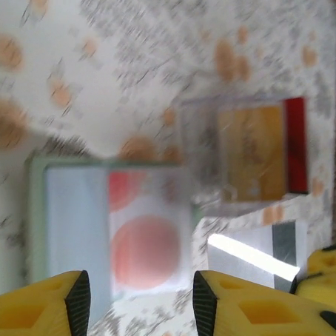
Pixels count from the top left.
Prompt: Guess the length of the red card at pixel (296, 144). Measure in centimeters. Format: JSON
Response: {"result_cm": 8.5}

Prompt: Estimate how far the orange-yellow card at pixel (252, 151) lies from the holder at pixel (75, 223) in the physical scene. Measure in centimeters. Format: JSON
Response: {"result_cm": 17.9}

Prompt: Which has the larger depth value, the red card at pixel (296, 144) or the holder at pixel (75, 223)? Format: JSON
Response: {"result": "red card"}

